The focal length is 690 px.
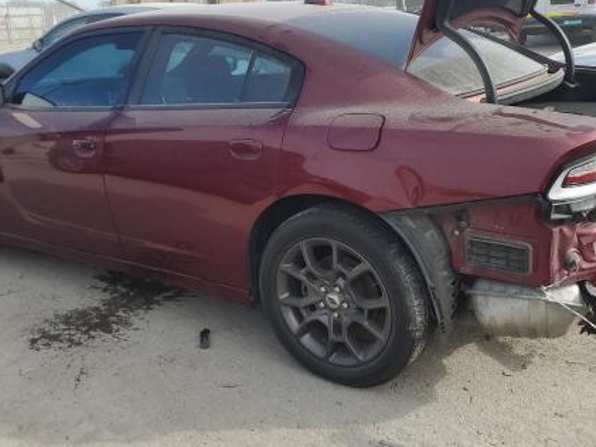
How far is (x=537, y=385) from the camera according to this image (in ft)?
9.46

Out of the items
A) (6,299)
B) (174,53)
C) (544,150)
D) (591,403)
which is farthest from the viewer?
(6,299)

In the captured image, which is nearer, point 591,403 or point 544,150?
point 544,150

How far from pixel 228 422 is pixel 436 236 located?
1079 millimetres

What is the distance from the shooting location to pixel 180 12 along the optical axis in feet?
11.1

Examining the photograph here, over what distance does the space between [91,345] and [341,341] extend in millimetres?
1243

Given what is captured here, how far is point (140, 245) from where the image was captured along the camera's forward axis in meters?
3.41

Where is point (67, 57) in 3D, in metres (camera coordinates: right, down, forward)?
(-1.28, -0.92, 3.71)

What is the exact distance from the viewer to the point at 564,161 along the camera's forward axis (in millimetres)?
2315

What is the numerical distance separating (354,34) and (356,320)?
1.26 m

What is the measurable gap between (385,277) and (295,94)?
0.85 meters

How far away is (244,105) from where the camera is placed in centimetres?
298

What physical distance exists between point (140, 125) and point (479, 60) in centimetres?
157

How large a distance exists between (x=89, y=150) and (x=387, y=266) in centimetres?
167

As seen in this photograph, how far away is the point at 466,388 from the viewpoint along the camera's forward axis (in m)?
2.89

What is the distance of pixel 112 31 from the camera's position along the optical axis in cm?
352

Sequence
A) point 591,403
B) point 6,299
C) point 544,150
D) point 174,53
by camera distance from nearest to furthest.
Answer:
1. point 544,150
2. point 591,403
3. point 174,53
4. point 6,299

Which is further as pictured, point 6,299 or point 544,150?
point 6,299

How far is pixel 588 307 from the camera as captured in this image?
2.53 meters

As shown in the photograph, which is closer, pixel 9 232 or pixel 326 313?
pixel 326 313

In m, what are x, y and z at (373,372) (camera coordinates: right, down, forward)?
(0.30, 0.60, 2.82)

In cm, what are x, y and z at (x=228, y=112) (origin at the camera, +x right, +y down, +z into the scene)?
(-31, -49, 300)

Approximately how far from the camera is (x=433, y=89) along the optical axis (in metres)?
2.74
